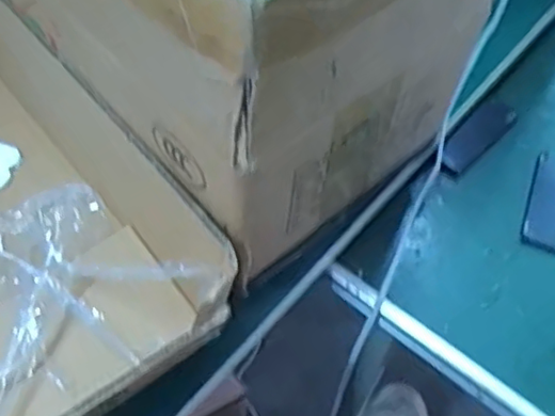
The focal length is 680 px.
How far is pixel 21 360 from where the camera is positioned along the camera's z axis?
0.403 metres

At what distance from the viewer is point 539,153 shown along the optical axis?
1.982 ft

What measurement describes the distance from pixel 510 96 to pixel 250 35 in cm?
44.1

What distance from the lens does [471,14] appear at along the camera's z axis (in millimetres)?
406

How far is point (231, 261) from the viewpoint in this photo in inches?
15.07

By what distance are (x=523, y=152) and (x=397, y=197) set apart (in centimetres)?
13.1

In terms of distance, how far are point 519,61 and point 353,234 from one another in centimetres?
28.2

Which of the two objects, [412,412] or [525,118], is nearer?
[525,118]

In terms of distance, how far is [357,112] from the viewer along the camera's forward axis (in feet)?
1.248

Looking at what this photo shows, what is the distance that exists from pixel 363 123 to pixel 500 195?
222mm

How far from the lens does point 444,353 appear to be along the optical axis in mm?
489

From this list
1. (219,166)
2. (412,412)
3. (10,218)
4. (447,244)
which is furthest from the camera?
(412,412)

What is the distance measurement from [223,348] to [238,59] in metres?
0.217

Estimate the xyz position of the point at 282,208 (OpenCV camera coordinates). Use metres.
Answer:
(0.003, 0.000, 0.399)

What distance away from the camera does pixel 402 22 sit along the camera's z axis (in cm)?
34.3

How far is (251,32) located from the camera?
10.58 inches

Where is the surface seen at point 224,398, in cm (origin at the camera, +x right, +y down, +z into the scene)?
(-7.5, 26.9, 95.3)

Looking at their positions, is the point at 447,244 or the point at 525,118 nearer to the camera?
the point at 447,244

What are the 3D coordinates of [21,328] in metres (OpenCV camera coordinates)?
(-0.156, 0.073, 0.409)

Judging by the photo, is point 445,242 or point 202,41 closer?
point 202,41

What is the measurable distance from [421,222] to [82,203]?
263 millimetres

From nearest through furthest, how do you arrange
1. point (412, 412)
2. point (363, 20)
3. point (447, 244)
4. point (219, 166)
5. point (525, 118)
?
point (363, 20) → point (219, 166) → point (447, 244) → point (525, 118) → point (412, 412)

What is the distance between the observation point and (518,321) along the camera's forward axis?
513 mm
